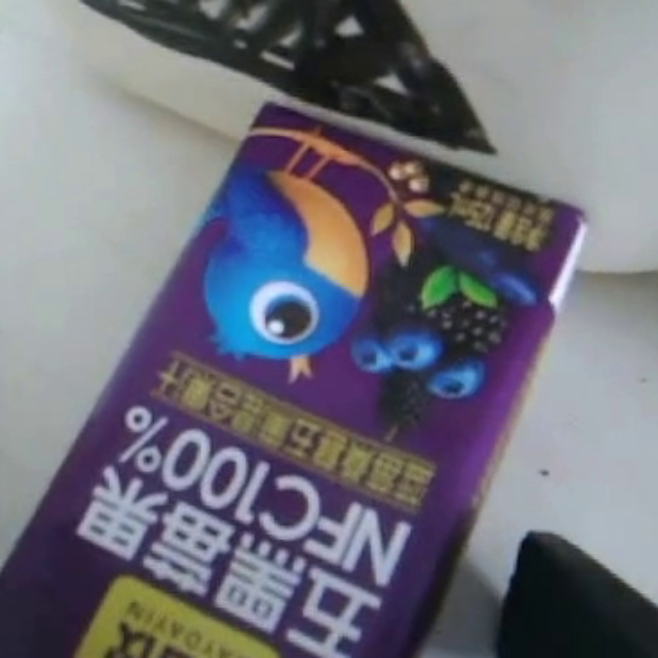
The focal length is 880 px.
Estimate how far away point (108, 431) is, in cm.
10.6
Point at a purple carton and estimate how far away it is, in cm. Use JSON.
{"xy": [216, 597], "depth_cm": 9.8}
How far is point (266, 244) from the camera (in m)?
0.11
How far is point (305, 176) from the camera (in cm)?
11.5
